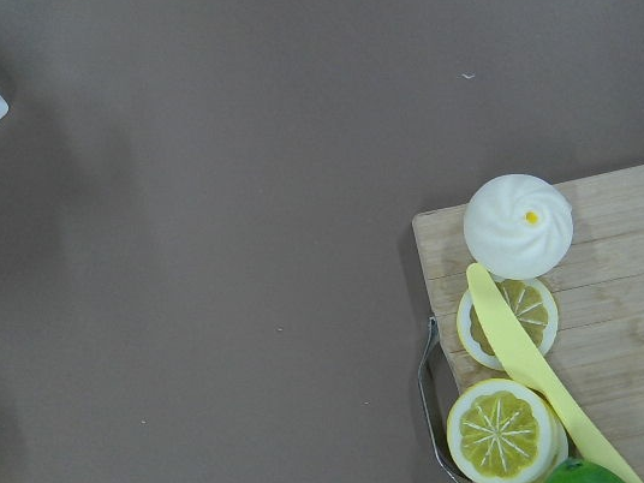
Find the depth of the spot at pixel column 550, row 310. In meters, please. 0.322 m.
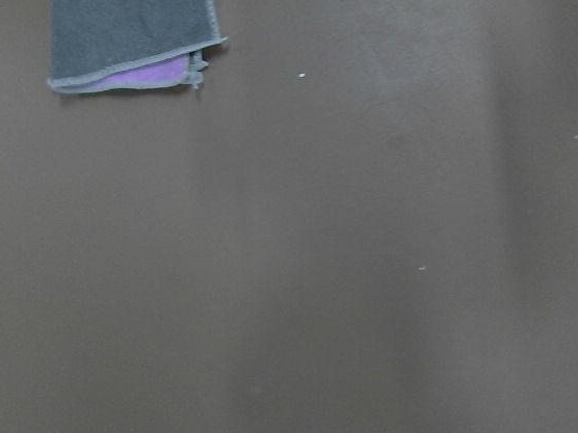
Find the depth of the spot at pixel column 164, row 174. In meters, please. 0.347 m.
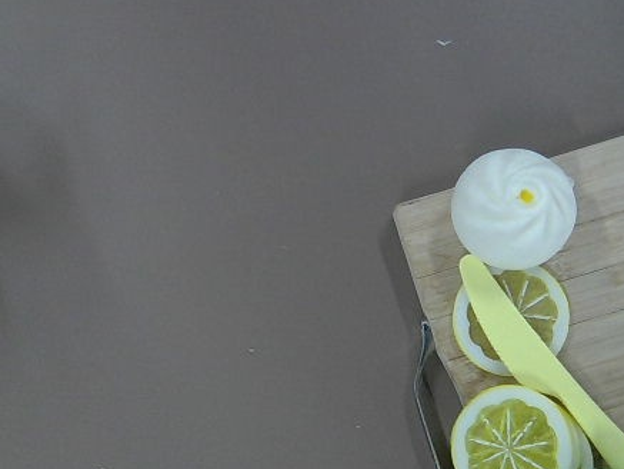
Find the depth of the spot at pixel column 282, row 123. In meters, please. 0.375 m.
